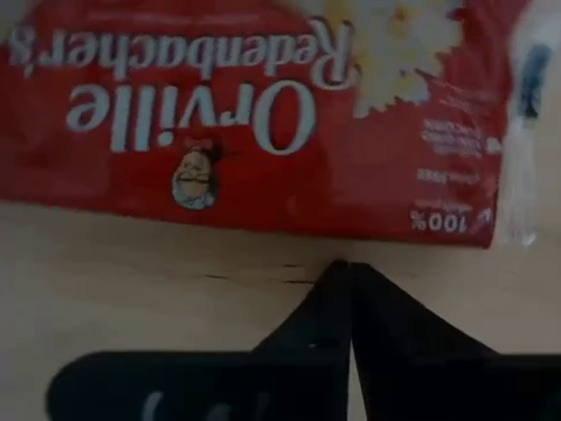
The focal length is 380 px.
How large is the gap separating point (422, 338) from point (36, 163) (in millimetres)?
92

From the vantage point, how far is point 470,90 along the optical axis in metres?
0.085

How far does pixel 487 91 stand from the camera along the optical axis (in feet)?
0.281

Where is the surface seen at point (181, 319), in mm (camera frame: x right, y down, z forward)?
(-27, 31, 108)

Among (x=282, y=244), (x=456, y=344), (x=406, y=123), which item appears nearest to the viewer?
(x=456, y=344)

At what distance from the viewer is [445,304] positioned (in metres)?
0.112

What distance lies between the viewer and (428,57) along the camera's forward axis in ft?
0.276

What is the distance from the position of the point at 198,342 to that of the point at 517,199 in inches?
4.10

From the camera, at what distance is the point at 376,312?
7.2 cm

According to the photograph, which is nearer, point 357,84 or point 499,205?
point 357,84

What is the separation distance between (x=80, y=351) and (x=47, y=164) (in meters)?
0.051

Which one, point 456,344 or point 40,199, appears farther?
point 40,199

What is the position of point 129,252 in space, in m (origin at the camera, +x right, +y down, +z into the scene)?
(-0.040, 0.011, 0.105)

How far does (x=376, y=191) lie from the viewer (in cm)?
8.5

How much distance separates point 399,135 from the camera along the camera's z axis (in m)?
0.084

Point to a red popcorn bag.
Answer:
(234, 117)

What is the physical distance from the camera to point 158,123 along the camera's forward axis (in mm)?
90
